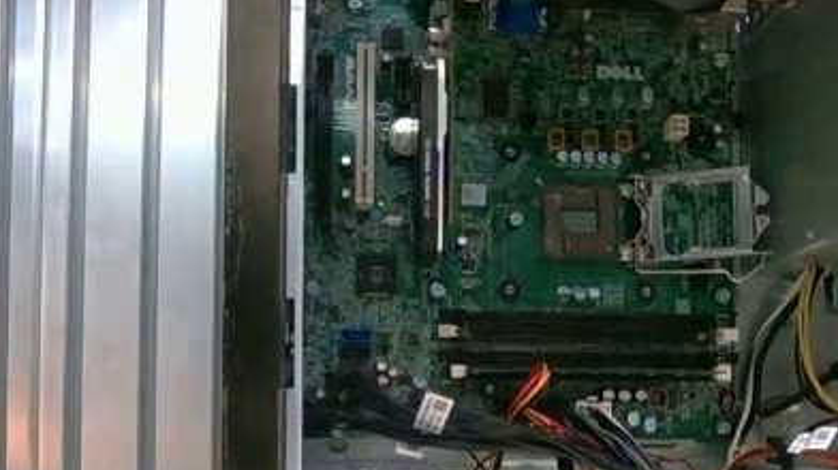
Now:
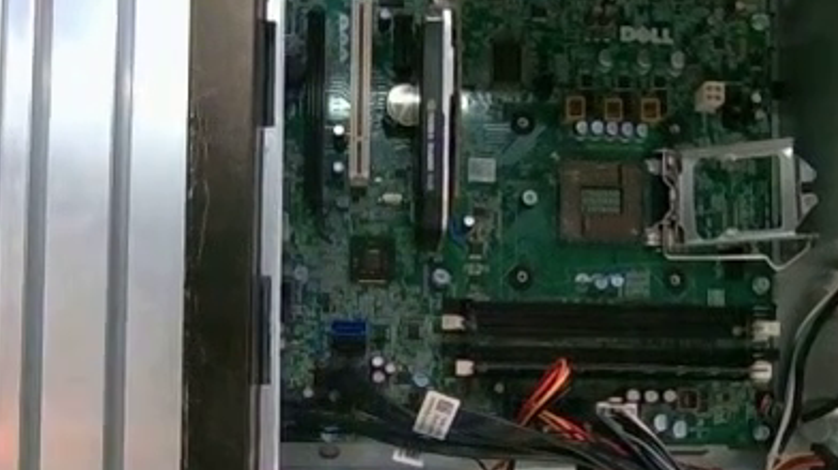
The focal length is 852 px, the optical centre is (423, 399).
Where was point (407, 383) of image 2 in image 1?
[408, 385]
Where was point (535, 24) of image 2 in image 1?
[520, 64]
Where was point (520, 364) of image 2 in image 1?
[508, 367]
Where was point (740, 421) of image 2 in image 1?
[705, 418]
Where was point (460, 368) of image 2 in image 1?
[455, 371]
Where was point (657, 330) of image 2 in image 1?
[630, 336]
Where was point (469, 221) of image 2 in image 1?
[462, 240]
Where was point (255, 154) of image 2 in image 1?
[280, 197]
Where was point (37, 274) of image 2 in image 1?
[77, 289]
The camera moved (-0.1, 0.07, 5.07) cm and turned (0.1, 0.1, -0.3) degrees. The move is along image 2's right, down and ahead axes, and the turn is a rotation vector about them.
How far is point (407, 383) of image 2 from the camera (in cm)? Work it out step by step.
Match in image 1: (408, 385)
Lens distortion: small
With the camera's turn undone = (408, 385) rotated by (-0.1, -0.1, 0.3) degrees = (407, 386)
Disparity in y = 386 − 383 = 3 px, too small to triangulate
Depth by eye ≈ 40.0 cm
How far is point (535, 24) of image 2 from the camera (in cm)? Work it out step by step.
Match in image 1: (520, 64)
Lens distortion: small
With the camera's turn undone = (520, 64) rotated by (-0.1, -0.1, 0.3) degrees = (520, 66)
Disparity in y = 66 − 24 = 42 px
Pixels from centre = 66 − 399 = -333 px
Depth = (focal length × move down − pixels from centre × move ahead) ÷ disparity = (852 × 0.07 − (-333) × 5.07) ÷ 42 = (59.64 − (-1688.31)) ÷ 42 = 1747.95 ÷ 42 = 41.6 cm
